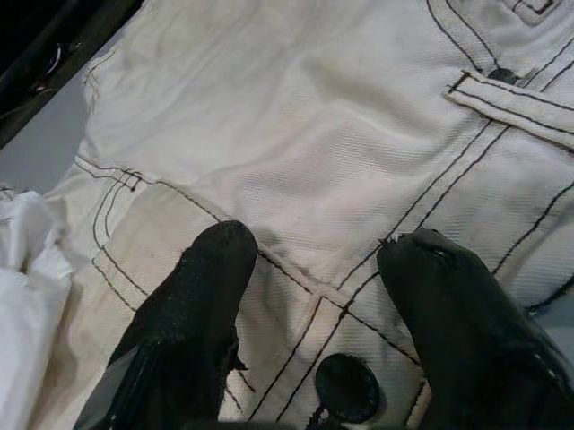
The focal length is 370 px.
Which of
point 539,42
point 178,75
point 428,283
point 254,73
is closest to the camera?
point 428,283

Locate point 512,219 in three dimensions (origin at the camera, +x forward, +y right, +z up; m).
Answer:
(0.094, 0.058, -0.001)

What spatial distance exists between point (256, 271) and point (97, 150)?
0.200 metres

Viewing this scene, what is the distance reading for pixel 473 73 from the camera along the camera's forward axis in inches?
4.49

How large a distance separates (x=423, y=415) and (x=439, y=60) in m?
0.103

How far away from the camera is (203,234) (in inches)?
3.71

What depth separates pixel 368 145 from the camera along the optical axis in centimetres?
11.9

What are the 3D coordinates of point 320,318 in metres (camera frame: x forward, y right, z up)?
(0.103, 0.009, -0.029)

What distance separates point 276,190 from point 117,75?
28.9cm

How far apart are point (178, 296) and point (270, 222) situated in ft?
0.195

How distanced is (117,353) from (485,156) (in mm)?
102

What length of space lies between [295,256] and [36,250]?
0.142 meters

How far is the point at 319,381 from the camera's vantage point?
3.73 inches

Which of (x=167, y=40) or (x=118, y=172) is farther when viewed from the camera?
(x=167, y=40)

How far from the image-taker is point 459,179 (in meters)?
0.103

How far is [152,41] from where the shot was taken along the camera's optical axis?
339 millimetres

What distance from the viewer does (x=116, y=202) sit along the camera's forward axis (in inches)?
7.17

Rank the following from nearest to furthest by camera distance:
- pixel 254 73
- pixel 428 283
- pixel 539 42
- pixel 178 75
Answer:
pixel 428 283, pixel 539 42, pixel 254 73, pixel 178 75

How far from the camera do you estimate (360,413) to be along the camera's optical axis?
0.278 feet

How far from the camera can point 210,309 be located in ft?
0.228

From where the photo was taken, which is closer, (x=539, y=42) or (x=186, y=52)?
(x=539, y=42)

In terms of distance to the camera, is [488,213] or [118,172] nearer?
[488,213]

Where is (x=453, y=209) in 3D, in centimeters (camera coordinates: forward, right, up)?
(10.0, 4.5, 0.2)
